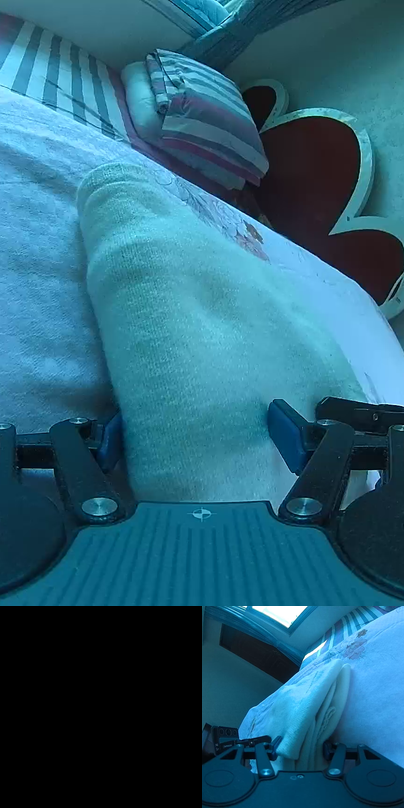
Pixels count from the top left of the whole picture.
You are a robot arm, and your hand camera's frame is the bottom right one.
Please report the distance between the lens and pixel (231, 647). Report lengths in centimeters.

206.6 cm

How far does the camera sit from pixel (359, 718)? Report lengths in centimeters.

11.8 cm

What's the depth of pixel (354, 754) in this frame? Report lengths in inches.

3.2 in

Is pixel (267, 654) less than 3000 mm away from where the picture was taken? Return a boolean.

true

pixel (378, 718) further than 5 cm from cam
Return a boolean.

true

